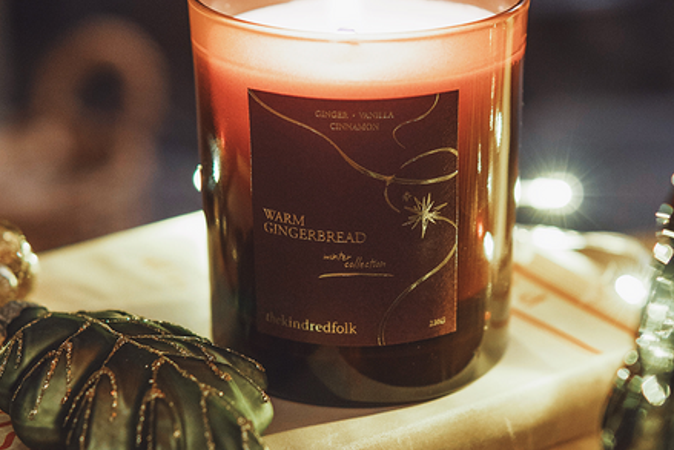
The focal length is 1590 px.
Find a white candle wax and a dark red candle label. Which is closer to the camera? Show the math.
White candle wax: pixel (367, 16), depth ≈ 40.6 cm
Dark red candle label: pixel (353, 218), depth ≈ 35.3 cm
Compare the depths: 35.3 < 40.6
Answer: dark red candle label
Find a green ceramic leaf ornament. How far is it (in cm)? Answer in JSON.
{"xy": [132, 398], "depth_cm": 33.2}
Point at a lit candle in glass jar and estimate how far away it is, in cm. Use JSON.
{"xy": [361, 169], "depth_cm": 35.0}
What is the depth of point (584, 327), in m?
0.425
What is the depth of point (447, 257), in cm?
36.5
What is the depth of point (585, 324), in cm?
42.6
